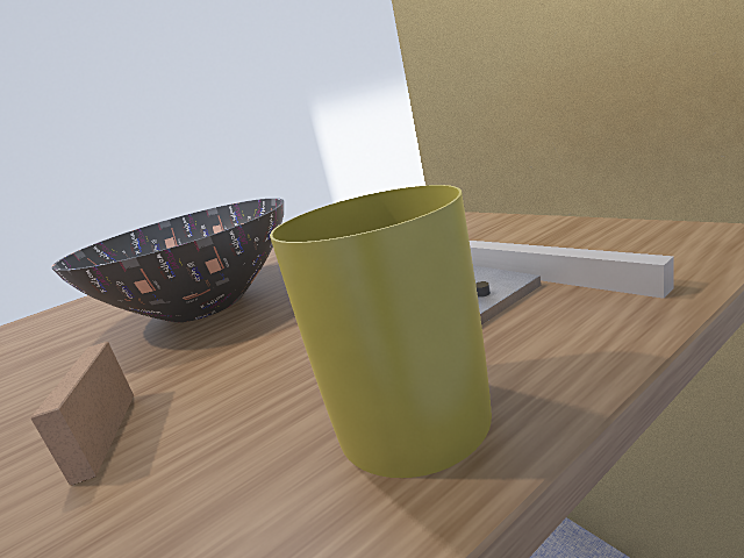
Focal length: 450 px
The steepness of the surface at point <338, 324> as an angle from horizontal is 89°.
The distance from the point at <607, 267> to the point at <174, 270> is 35.7 centimetres.
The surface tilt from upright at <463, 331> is 1°.
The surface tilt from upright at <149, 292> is 38°.
